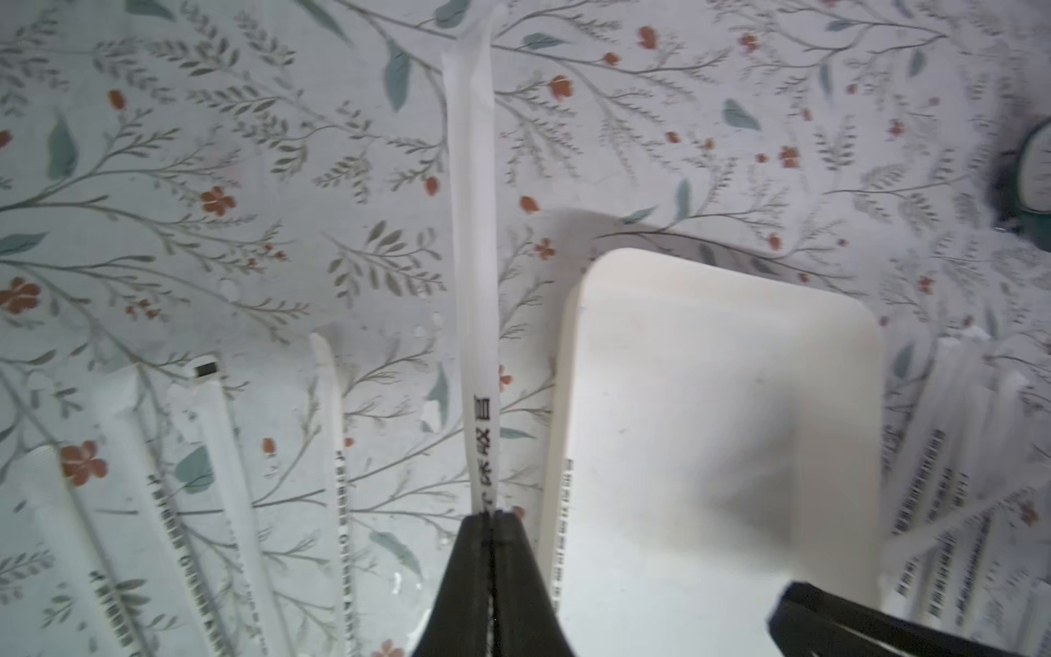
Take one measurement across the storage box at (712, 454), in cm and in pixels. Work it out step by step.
Actual size ≈ 18.8 cm
Opposite edges: (548, 451), (881, 458)
Size in the image = √((881 − 548)² + (458 − 451)²) = 333 px
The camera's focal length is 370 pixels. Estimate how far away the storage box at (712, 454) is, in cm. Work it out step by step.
Distance = focal length × actual size / size in the image = 370 × 18.8 / 333 = 20.9 cm
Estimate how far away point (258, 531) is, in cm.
17.4
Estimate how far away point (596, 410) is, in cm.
20.5
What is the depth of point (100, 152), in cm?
16.7
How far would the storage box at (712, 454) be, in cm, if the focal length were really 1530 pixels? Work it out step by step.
Distance = focal length × actual size / size in the image = 1530 × 18.8 / 333 = 86.4 cm
